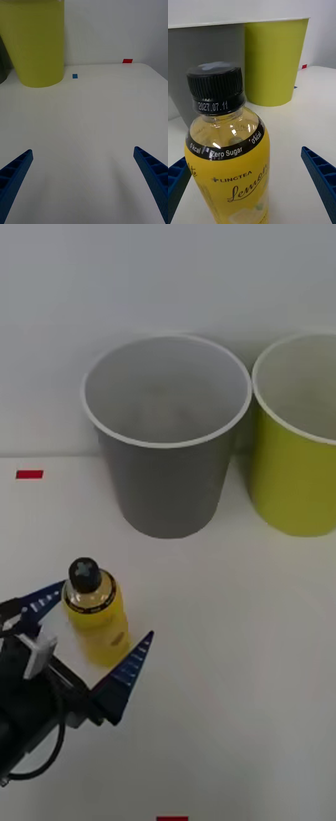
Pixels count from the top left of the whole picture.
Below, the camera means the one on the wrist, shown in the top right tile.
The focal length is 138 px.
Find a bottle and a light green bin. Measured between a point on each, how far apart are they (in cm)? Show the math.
Bottle: pixel (227, 165), depth: about 7.7 cm
Light green bin: pixel (274, 59), depth: about 34.0 cm
Offset across the image: about 17.6 cm
Depth offset = 34.0 - 7.7 = 26.3 cm
Distance = sqrt(offset across the image^2 + depth offset^2) = sqrt(17.6^2 + 26.3^2) = 31.6 cm
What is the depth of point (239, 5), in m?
0.402
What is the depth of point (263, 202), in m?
0.120
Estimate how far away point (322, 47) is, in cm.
73.1
